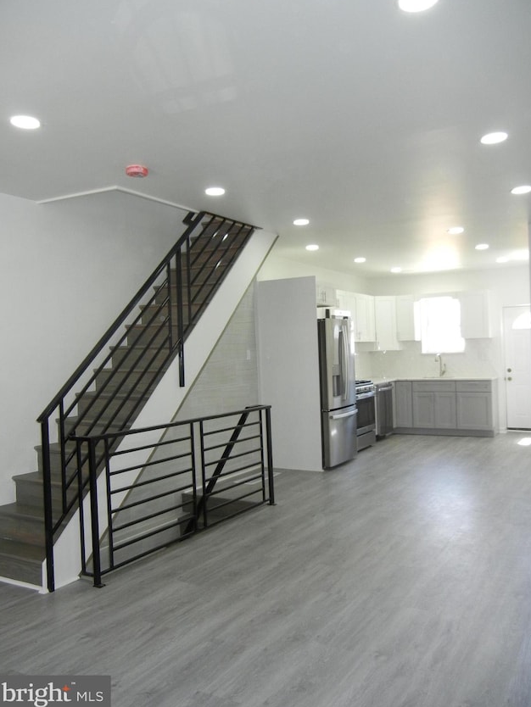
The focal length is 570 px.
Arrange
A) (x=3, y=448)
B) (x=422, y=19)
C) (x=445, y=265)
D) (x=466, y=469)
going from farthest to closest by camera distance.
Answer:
(x=445, y=265), (x=466, y=469), (x=3, y=448), (x=422, y=19)

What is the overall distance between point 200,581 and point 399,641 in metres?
1.37

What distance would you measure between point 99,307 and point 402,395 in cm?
577

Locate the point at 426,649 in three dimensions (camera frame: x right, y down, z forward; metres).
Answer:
(0.76, 1.41, 2.73)

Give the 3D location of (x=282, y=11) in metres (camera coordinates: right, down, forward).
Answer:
(0.06, -1.27, 2.12)

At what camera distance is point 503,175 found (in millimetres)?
4324

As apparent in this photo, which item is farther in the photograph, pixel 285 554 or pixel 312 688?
pixel 285 554

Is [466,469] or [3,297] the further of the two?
[466,469]

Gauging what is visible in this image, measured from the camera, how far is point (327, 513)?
5.09 meters

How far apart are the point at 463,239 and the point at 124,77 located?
5195 mm

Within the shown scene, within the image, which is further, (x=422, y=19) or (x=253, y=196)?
(x=253, y=196)

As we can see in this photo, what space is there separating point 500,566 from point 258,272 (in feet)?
14.0

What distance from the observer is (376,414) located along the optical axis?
868 centimetres

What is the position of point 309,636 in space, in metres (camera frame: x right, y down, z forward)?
(0.22, 1.44, 2.91)

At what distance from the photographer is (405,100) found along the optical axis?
9.73 feet

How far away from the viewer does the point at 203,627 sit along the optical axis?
3054 mm

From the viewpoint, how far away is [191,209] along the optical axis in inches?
203

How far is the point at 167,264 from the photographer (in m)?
4.93

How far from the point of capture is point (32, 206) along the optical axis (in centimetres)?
467

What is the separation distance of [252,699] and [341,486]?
3790 mm

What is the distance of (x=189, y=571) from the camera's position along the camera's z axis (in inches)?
152

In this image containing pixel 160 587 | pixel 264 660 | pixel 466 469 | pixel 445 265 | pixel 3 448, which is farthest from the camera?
pixel 445 265

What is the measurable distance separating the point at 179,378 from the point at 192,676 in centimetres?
262
